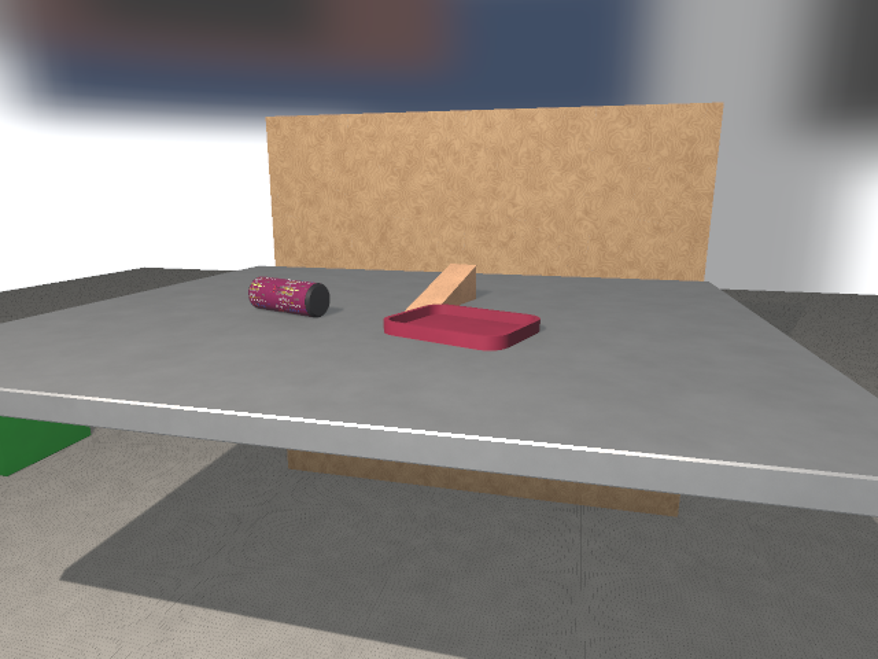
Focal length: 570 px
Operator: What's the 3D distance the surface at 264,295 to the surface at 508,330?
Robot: 387 millimeters
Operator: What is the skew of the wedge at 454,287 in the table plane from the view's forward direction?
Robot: 29°
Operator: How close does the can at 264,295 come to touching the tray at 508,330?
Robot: 129 millimeters
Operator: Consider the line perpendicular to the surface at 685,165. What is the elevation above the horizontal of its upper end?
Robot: 0°
